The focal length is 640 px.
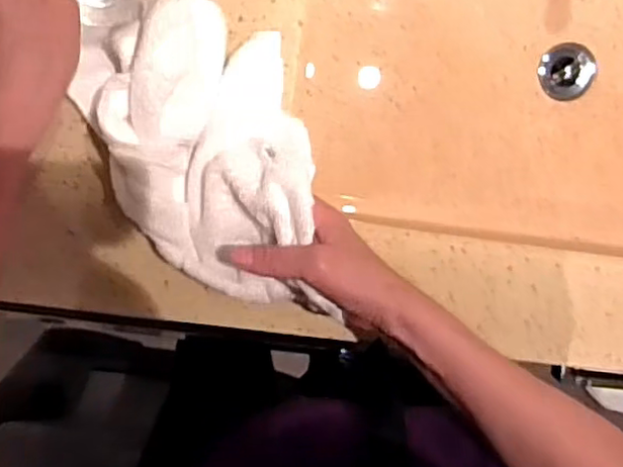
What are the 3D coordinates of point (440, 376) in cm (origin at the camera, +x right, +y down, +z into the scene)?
(9.1, 10.1, 47.3)

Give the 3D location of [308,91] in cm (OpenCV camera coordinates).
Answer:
(-0.4, -15.2, 67.8)

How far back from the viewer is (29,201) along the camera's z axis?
0.559 metres

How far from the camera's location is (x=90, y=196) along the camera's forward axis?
571 mm

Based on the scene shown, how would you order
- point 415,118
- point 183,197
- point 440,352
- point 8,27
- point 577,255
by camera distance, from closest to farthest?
point 8,27 < point 440,352 < point 183,197 < point 577,255 < point 415,118

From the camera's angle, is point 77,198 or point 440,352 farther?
point 77,198

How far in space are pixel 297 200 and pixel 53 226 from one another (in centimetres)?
24.0

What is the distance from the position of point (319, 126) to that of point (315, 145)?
0.78 inches

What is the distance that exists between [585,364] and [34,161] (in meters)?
0.547

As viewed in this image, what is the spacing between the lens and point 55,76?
38.8 centimetres

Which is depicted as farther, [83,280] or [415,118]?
[415,118]

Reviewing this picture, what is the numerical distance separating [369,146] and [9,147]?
1.328 feet

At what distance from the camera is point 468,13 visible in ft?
2.227

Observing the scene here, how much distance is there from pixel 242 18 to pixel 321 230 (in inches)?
8.25

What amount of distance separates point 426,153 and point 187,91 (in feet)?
0.985

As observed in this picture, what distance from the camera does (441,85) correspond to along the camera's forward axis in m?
0.689

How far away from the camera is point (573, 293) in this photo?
0.627 m

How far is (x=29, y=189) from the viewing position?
555mm

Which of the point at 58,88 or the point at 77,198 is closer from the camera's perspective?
the point at 58,88

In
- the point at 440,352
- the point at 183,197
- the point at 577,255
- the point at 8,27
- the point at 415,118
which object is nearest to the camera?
the point at 8,27

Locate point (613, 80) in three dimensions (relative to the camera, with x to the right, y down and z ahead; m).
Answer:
(0.327, -0.168, 0.711)

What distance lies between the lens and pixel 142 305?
59.0cm

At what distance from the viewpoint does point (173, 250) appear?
20.93 inches
